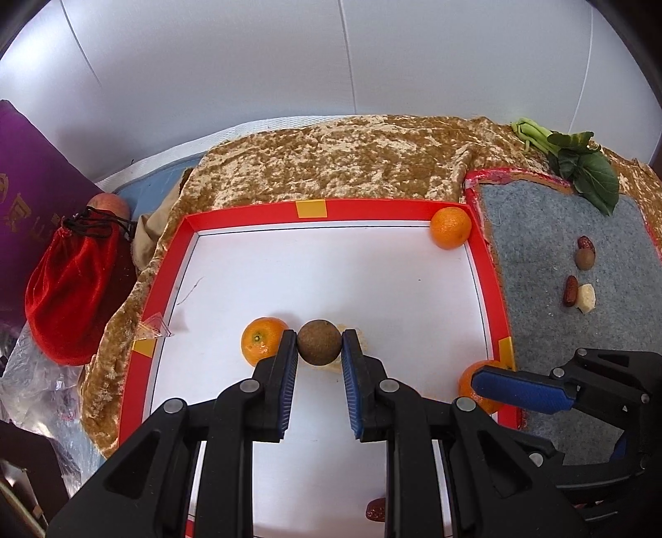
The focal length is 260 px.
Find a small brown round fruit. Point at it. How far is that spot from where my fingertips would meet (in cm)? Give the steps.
Where the fingertips would meet: at (317, 337), depth ≈ 13.1 cm
Small brown round fruit: at (318, 339), depth ≈ 11.0 cm
Forward = object depth - fingertip depth = 11.0 - 13.1 = -2.1 cm
Right of the fingertips ≈ 0.0 cm
Down from the fingertips ≈ -0.5 cm
Total distance = sqrt(forward^2 + right^2 + down^2) = sqrt((-2.1)^2 + 0.0^2 + (-0.5)^2) = 2.2 cm
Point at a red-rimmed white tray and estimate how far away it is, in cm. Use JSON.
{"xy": [364, 266], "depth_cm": 19.4}
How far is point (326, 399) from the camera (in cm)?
14.6
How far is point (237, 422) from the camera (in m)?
0.061
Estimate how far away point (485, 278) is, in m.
0.161
